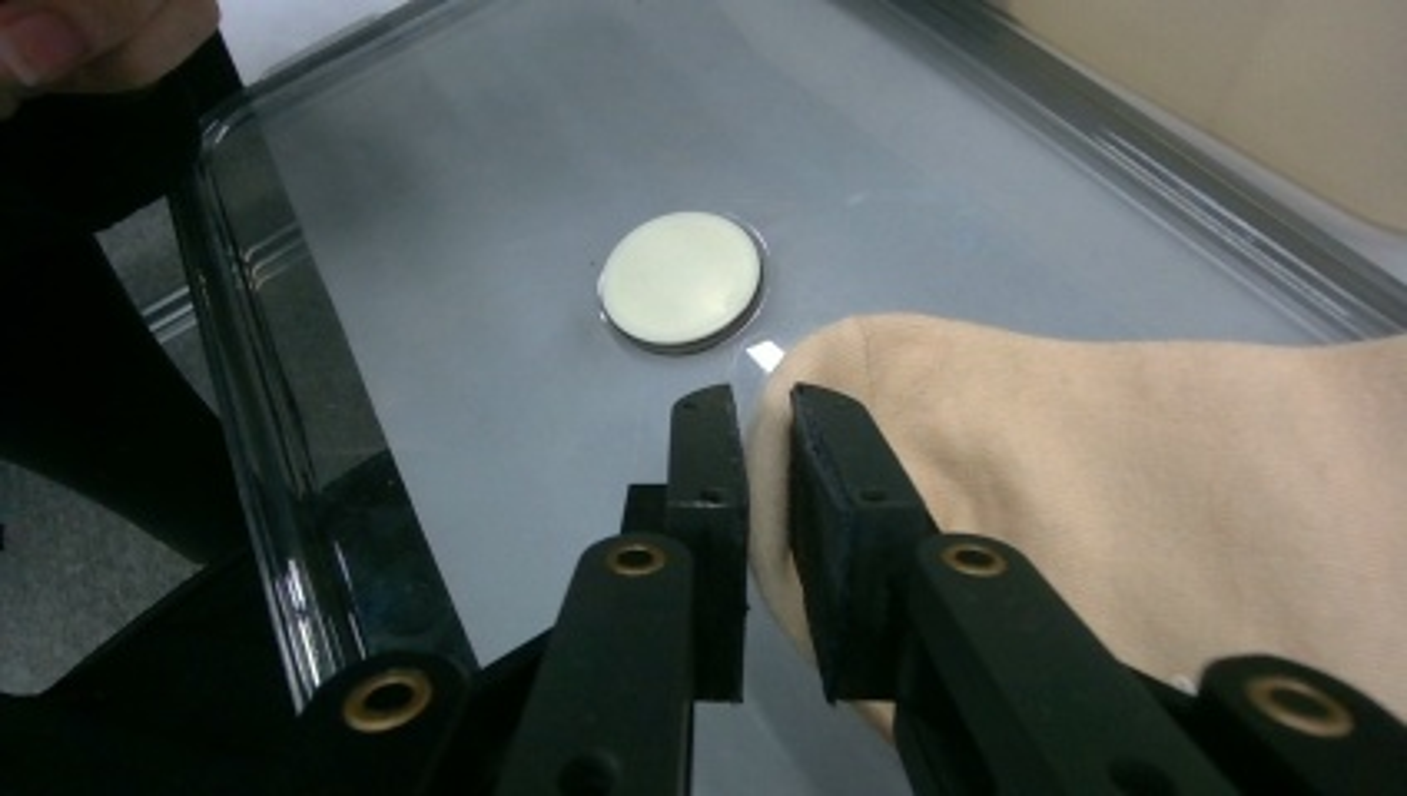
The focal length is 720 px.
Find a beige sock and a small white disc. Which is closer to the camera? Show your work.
Beige sock: at (1186, 469), depth ≈ 9.5 cm
Small white disc: at (681, 273), depth ≈ 15.6 cm
Compare the depths: 9.5 < 15.6
Closer to the camera: beige sock
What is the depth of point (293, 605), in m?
0.136
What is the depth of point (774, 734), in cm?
11.3
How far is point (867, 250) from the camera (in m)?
0.156
